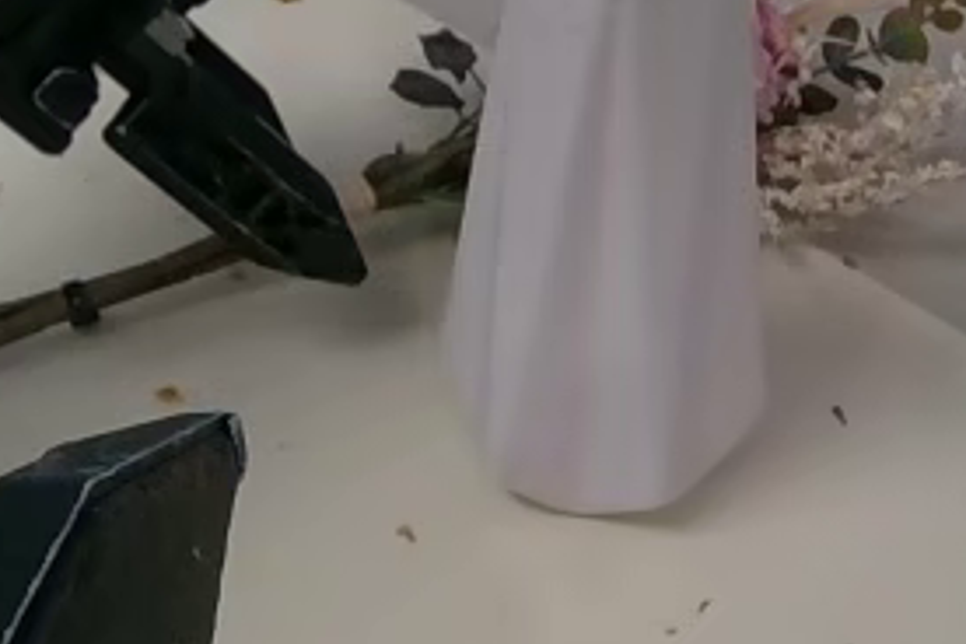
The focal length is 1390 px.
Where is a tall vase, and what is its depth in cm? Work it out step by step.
Position in the image: (607, 348)
Opposite edges: (474, 183), (754, 183)
Apparent span = 754 - 474 = 280 px
Physical span ≈ 6.1 cm
Depth = focal length · physical span / apparent span = 1390 · 6.1 / 280 = 30.3 cm
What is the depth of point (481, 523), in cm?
34.0
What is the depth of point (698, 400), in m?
0.322
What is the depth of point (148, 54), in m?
0.333
